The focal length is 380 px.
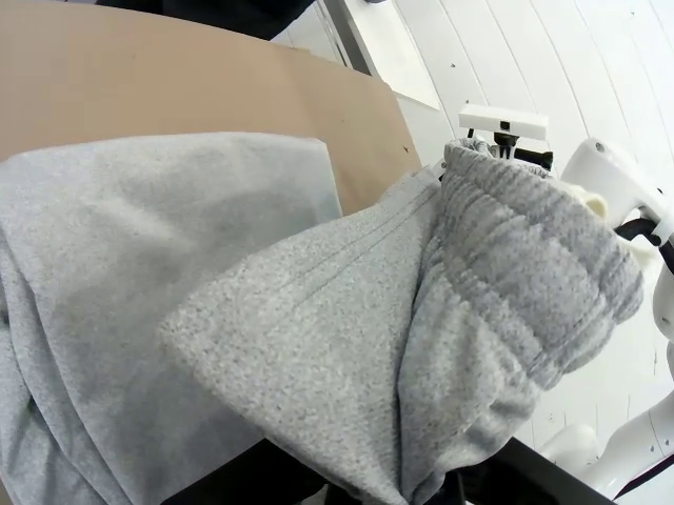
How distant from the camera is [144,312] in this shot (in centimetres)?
18.2

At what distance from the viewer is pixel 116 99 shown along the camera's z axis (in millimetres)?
192

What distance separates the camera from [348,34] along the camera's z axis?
70.7 cm

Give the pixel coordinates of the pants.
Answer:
(348, 337)

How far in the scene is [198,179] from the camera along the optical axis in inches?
9.28

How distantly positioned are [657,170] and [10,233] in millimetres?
2001

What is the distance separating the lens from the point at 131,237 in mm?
185

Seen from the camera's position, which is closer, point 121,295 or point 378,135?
point 121,295

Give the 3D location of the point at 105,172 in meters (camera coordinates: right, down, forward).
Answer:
(-0.125, -0.047, 0.178)

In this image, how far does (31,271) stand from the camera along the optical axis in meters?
0.13

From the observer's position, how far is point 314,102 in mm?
398

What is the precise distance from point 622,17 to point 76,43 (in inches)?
75.29

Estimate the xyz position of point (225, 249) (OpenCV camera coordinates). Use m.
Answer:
(-0.072, -0.005, 0.243)

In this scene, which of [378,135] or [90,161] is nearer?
[90,161]

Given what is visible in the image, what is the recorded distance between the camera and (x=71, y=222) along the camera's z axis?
0.514 ft

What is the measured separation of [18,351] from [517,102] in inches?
69.16

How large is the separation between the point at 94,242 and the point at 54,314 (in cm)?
4.3
